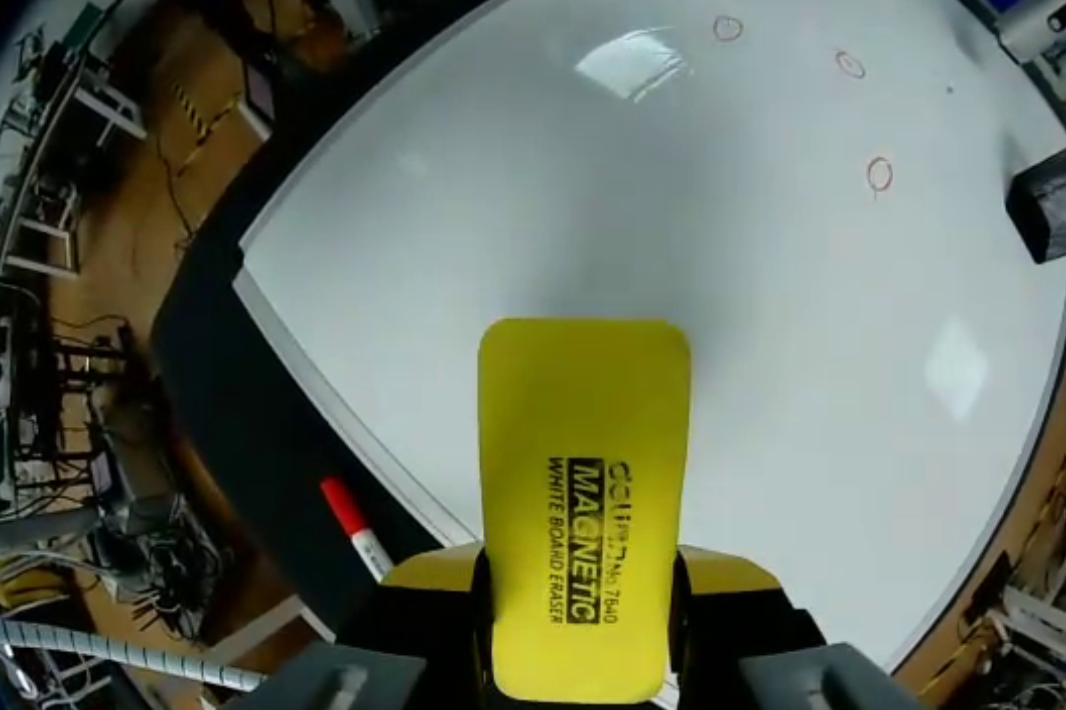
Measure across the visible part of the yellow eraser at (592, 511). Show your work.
Actual size ≈ 4.7 cm
Edge pixels: (484, 511), (678, 511)
Apparent size = 678 - 484 = 194 px
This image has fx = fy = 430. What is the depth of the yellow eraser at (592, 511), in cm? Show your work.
Depth = focal length × actual size / apparent size = 430 × 4.7 / 194 = 10.4 cm
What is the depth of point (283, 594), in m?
0.861
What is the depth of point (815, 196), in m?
0.221
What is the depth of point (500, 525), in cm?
9.8
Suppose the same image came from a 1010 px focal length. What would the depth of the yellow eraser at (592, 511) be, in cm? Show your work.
Depth = focal length × actual size / apparent size = 1010 × 4.7 / 194 = 24.5 cm
